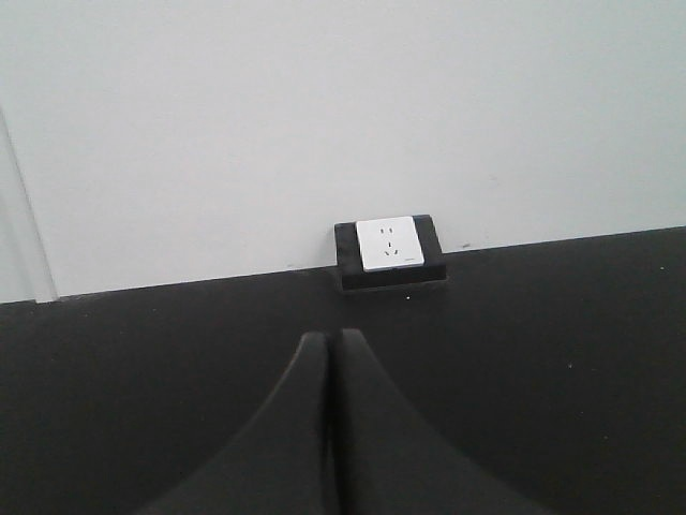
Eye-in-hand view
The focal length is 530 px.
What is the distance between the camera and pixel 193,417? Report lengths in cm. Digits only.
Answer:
51.1
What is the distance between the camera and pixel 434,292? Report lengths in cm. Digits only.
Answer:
71.2
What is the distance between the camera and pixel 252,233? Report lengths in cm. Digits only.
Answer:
79.2
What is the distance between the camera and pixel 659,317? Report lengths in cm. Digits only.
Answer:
61.0
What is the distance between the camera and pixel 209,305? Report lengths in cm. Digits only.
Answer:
72.5
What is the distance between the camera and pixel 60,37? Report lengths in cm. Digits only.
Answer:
66.4
